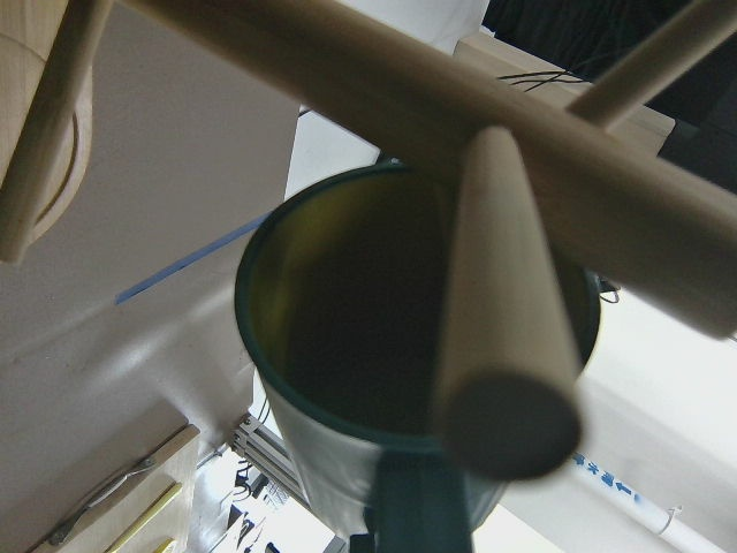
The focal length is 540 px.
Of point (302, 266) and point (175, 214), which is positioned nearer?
point (302, 266)

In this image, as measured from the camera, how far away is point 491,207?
0.070m

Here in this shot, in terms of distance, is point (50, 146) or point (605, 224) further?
point (50, 146)

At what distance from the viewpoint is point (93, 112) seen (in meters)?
0.304

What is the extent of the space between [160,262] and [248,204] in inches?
3.91

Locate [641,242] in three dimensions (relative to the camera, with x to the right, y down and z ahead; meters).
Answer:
(0.048, -0.007, 0.095)

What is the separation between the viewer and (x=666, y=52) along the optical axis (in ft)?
0.342

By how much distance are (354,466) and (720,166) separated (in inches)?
37.97

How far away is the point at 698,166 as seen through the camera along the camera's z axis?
0.869 metres

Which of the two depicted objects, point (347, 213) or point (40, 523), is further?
point (40, 523)

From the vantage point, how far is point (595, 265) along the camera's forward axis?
102 mm

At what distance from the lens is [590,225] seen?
0.098 meters

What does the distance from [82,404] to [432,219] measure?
0.410 m

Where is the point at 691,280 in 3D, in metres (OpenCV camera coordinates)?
(0.056, 0.000, 0.093)

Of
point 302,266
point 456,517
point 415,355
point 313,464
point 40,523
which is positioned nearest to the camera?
point 456,517

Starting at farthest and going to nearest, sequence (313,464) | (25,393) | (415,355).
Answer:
(25,393) > (415,355) > (313,464)

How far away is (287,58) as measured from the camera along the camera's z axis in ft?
0.388

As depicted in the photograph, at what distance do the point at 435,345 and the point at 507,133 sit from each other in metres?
0.085

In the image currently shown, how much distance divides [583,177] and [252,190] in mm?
416

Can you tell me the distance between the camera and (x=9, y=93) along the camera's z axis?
25.0 cm

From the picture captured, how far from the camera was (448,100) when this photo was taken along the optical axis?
106 millimetres

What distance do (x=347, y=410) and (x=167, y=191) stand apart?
280 mm

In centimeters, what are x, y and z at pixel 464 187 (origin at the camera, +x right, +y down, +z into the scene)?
(1.5, -1.4, 8.3)
